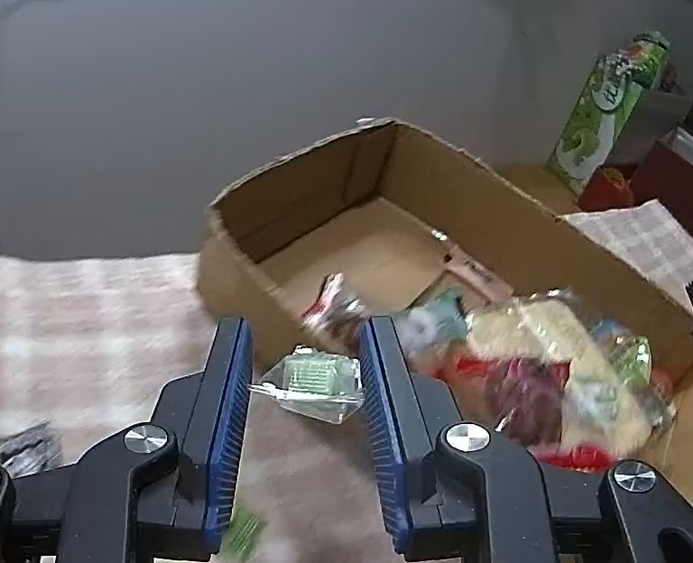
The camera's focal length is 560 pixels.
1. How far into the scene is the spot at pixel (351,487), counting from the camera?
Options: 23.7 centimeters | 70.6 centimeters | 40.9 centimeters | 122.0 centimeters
23.7 centimeters
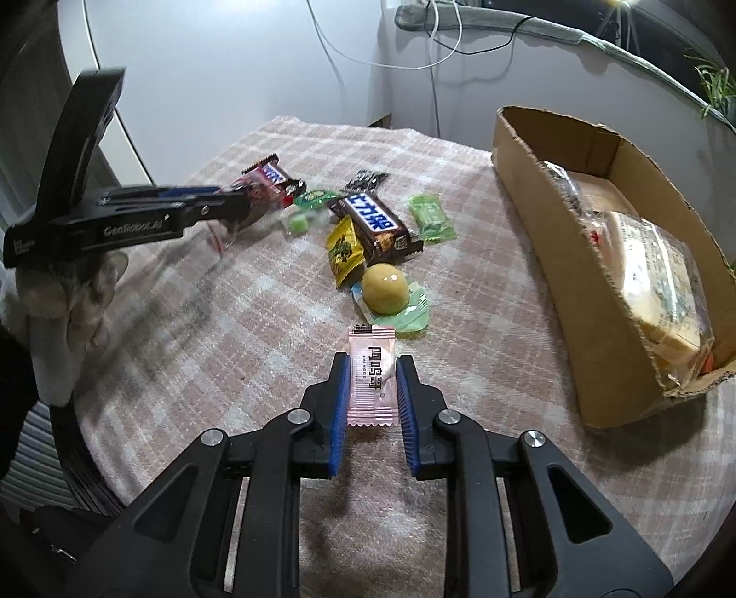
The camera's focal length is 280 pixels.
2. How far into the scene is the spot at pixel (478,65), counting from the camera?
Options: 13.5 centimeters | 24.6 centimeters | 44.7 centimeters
44.7 centimeters
